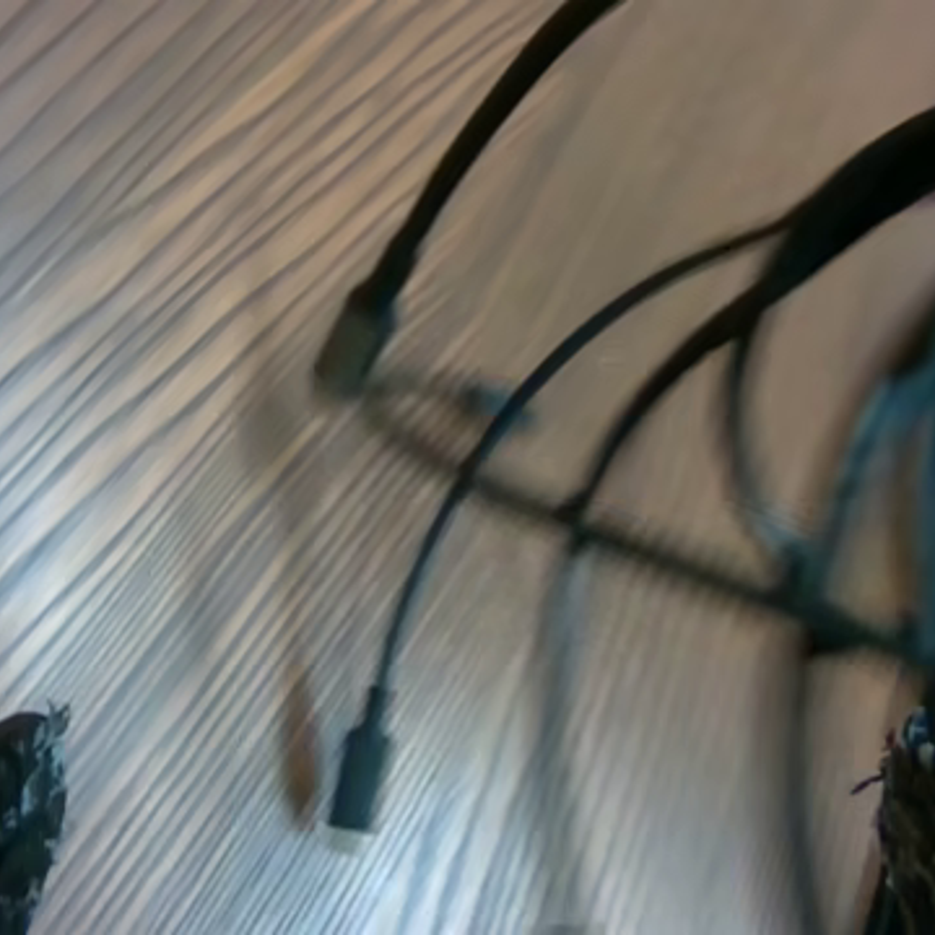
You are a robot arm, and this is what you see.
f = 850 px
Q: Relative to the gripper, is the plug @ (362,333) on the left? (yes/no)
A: yes
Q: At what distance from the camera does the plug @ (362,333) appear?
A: It's about 243 mm away.
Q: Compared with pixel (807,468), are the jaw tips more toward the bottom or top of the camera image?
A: The jaw tips are closer to the bottom edge than pixel (807,468).
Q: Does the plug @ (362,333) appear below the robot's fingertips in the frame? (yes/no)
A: No.
